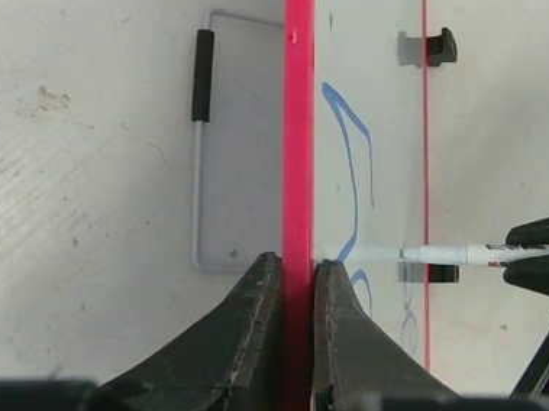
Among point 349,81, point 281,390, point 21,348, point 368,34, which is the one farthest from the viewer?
point 21,348

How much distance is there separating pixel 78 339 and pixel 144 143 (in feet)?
0.352

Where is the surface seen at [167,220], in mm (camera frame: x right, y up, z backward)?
(-58, -8, -349)

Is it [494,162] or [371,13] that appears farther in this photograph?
[494,162]

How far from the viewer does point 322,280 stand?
12.5 cm

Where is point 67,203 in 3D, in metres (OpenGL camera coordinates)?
(-0.105, 0.001, -0.329)

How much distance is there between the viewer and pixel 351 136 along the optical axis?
0.598ft

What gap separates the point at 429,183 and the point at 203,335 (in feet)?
1.143

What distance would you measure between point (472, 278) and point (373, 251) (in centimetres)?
24.3

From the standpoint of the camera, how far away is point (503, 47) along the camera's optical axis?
0.462m

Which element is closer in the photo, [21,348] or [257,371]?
[257,371]

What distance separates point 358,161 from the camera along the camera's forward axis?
0.643 feet

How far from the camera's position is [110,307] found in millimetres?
334

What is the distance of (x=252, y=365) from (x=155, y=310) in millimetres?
268

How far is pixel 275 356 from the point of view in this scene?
10.9cm

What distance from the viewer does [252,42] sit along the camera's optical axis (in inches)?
14.85

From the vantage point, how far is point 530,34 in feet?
1.556

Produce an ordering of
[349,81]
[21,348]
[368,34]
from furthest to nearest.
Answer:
[21,348]
[368,34]
[349,81]

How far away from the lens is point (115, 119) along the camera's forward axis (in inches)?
13.45

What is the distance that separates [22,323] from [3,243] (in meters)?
0.040

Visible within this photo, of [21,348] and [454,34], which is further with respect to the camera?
[454,34]

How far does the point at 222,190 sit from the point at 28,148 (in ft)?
0.340

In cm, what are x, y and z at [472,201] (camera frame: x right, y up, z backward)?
(14.2, 0.3, -43.9)
